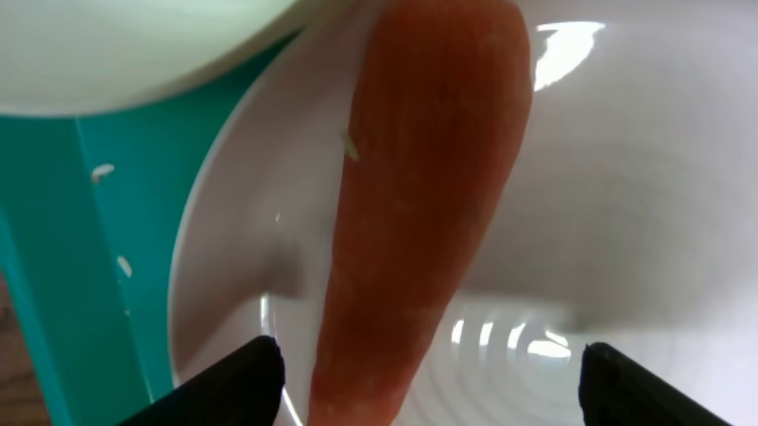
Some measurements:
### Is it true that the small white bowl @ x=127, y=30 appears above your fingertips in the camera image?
Yes.

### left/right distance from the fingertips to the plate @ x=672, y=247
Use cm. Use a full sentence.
The TCP must translate sideways to align with the plate @ x=672, y=247, by 5.6 cm right.

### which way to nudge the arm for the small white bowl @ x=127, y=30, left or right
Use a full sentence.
For alignment with the small white bowl @ x=127, y=30, the direction of travel is left.

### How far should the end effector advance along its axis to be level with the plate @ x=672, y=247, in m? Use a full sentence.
The plate @ x=672, y=247 lies ahead of the gripper tips, along the gripper axis, by 0.016 m.

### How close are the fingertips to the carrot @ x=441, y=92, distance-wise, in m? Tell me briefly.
The carrot @ x=441, y=92 lies roughly 0.057 m from the fingertips.

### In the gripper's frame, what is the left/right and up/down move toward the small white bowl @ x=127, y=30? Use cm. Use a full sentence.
It's 6.7 cm left and 6.5 cm up in the gripper's frame.

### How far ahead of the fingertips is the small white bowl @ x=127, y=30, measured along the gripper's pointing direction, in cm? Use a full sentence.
The fingertips would draw level with the small white bowl @ x=127, y=30 after a forward move of 3.2 cm.

